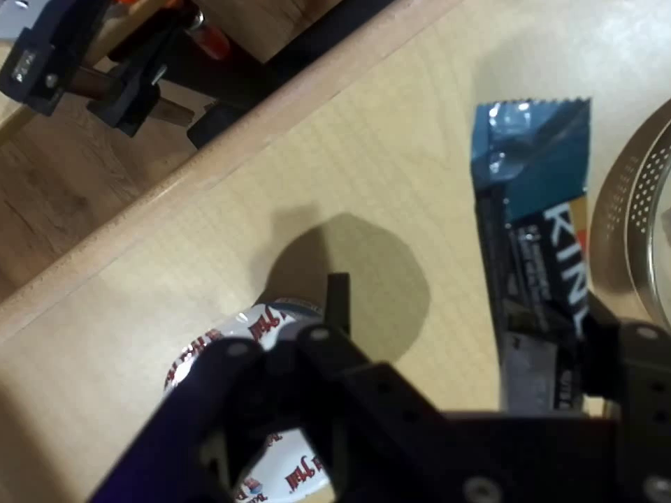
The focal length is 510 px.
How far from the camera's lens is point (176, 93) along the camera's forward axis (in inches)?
41.53

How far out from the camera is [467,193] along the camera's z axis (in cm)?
30.2

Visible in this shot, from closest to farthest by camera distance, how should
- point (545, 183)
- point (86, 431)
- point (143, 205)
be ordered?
point (545, 183) < point (143, 205) < point (86, 431)

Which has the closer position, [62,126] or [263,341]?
[263,341]

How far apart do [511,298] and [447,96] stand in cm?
19.1

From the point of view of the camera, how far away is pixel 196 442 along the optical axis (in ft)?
0.289

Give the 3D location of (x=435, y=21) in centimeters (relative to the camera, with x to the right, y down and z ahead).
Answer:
(5.7, -13.0, 28.7)

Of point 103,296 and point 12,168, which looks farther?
point 12,168

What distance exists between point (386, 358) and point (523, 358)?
0.191m

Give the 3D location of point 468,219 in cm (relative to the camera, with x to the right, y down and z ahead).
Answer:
(8.0, -2.0, 30.5)

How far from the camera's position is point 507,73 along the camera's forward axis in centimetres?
28.9

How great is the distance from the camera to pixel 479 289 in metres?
0.312

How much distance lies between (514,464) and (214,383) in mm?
58

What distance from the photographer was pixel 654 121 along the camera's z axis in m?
0.288

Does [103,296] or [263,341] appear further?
[103,296]

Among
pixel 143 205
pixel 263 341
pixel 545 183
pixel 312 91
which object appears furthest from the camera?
pixel 143 205

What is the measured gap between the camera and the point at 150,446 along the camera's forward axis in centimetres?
8.8

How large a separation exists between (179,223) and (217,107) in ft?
2.499

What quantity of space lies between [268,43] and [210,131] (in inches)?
8.60

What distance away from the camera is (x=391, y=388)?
0.310ft

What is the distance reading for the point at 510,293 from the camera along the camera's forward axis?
13.3 cm

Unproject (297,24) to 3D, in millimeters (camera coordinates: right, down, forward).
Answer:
(-76, -458, 1040)

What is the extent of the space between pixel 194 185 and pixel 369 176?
10.5cm
